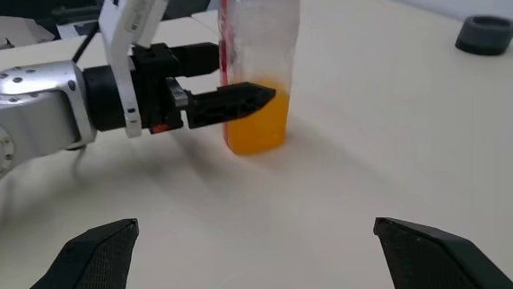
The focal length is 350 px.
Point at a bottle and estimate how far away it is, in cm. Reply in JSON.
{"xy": [258, 15], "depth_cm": 25.0}
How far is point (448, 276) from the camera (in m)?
0.071
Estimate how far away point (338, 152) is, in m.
0.329
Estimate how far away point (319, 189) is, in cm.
29.2
